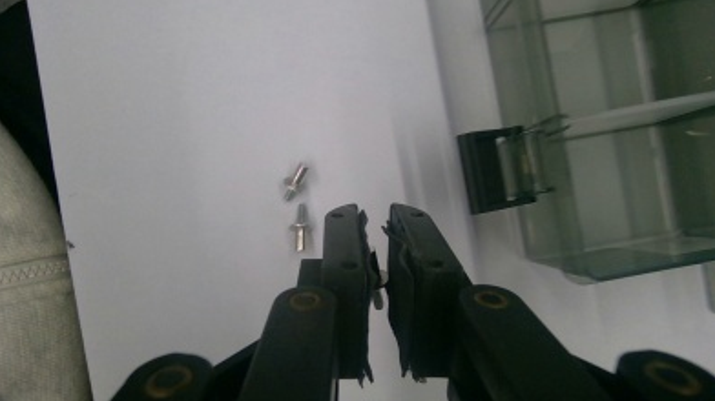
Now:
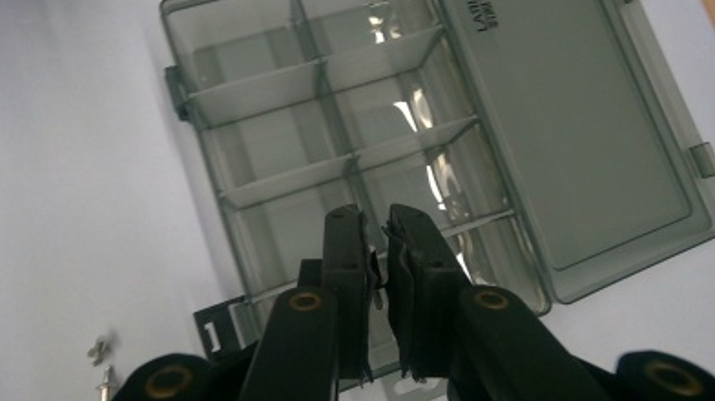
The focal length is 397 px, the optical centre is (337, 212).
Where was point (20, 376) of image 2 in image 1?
[196, 199]
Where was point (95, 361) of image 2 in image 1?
[288, 195]
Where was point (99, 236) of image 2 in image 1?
[304, 38]
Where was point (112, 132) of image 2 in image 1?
out of view
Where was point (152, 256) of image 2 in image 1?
[368, 74]
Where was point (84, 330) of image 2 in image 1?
[275, 156]
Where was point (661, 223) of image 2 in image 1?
out of view
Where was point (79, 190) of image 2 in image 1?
out of view
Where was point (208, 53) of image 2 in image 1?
out of view
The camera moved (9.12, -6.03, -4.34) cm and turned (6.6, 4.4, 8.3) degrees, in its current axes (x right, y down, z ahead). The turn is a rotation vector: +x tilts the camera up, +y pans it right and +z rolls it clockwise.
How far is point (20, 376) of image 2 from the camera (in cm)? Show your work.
Same point in image 1: (196, 199)
Lens distortion: small
With the camera's turn undone = (196, 199) rotated by (-6.6, -4.4, -8.3) degrees = (163, 269)
Disparity in x = 163 − 20 = 143 px
Pixels from centre = 163 − 337 = -174 px
Depth = (focal length × move right − pixels from centre × move ahead) ÷ disparity = (397 × 9.12 − (-174) × (-4.34)) ÷ 143 = (3620.64 − 755.16) ÷ 143 = 2865.48 ÷ 143 = 20.0 cm
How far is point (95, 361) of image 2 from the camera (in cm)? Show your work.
Same point in image 1: (288, 195)
Lens distortion: small
With the camera's turn undone = (288, 195) rotated by (-6.6, -4.4, -8.3) degrees = (258, 250)
Disparity in x = 258 − 95 = 163 px
Pixels from centre = 258 − 337 = -79 px
Depth = (focal length × move right − pixels from centre × move ahead) ÷ disparity = (397 × 9.12 − (-79) × (-4.34)) ÷ 163 = (3620.64 − 342.86) ÷ 163 = 3277.78 ÷ 163 = 20.1 cm
